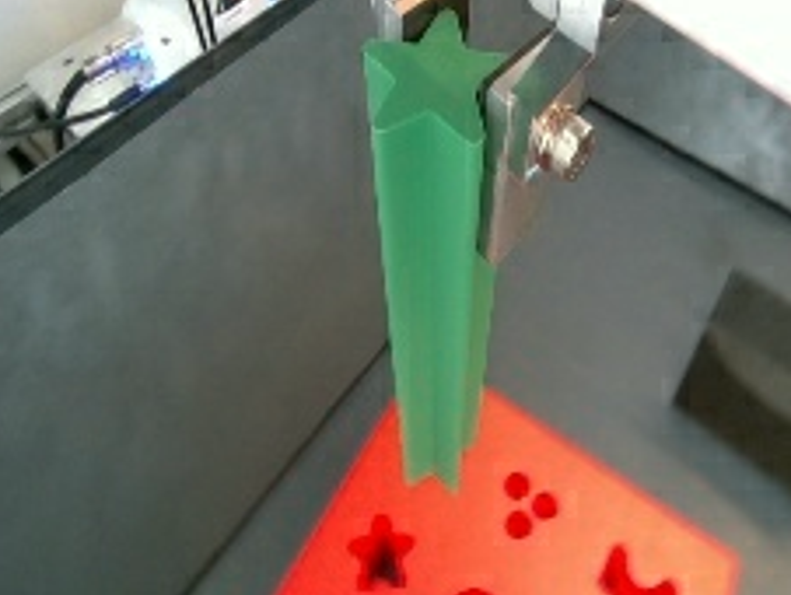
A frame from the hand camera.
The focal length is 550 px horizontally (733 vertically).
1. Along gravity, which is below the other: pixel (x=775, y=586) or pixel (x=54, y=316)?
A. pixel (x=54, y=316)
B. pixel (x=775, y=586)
B
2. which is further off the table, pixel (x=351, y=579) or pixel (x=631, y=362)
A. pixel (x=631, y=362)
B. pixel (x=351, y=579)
B
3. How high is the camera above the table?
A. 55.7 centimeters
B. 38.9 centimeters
B
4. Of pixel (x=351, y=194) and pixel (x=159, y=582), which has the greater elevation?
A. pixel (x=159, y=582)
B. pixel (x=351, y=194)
B
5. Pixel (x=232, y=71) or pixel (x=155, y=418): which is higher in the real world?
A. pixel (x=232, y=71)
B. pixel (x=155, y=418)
A
